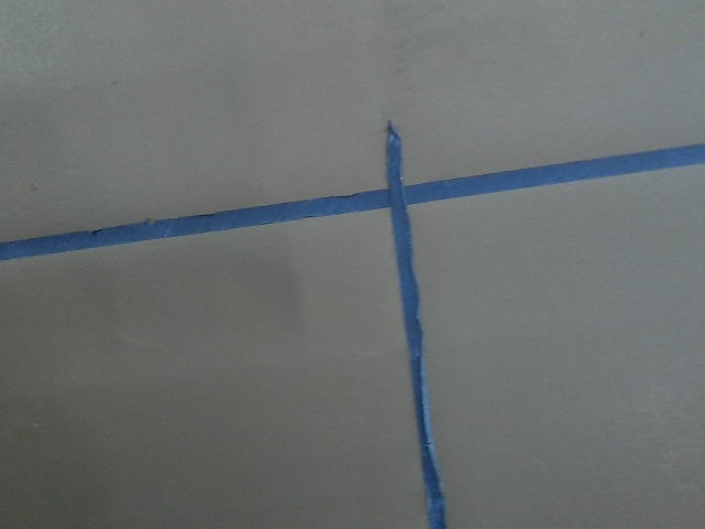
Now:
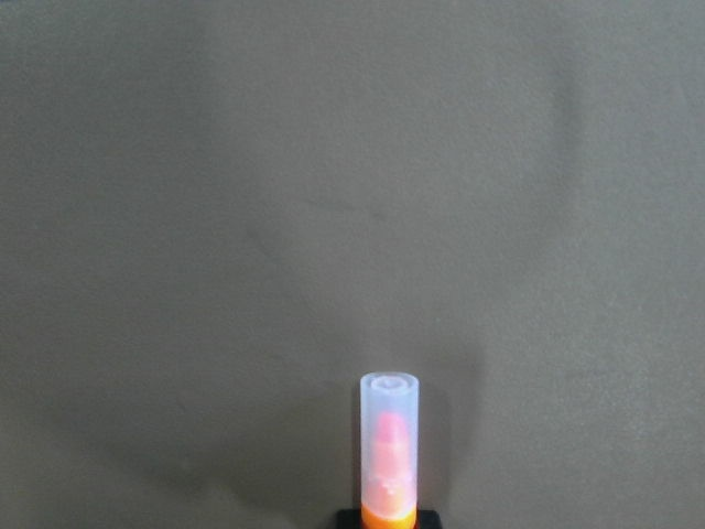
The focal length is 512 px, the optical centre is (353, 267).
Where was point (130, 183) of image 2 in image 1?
[667, 263]
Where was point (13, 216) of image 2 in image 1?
[602, 285]
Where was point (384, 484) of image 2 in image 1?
out of view
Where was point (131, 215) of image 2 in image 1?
[668, 280]
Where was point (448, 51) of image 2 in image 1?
out of view
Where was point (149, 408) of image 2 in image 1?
[677, 387]
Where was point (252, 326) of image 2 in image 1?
out of view
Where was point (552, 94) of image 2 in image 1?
out of view
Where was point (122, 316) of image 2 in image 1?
[662, 336]
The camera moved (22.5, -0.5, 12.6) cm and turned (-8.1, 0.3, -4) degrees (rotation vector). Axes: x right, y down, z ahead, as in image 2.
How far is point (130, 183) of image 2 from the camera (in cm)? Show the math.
In image 1: (667, 263)
Lens distortion: small
Corrected for the turn = (667, 263) rotated by (8.1, -0.3, 4) degrees = (668, 212)
Parallax in x = 668 - 130 = 538 px
Pixels from centre = 668 - 353 = 315 px
Depth = (focal length · move right - pixels from centre · move ahead) / parallax = (512 · 22.5 - 315 · 12.6) / 538 = (11520 - 3969) / 538 = 7551 / 538 = 14.0 cm
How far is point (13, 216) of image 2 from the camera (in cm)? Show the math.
In image 1: (602, 285)
Lens distortion: small
Corrected for the turn = (602, 285) rotated by (8.1, -0.3, 4) degrees = (600, 230)
Parallax in x = 600 - 13 = 587 px
Pixels from centre = 600 - 353 = 247 px
Depth = (focal length · move right - pixels from centre · move ahead) / parallax = (512 · 22.5 - 247 · 12.6) / 587 = (11520 - 3112.2) / 587 = 8407.8 / 587 = 14.3 cm
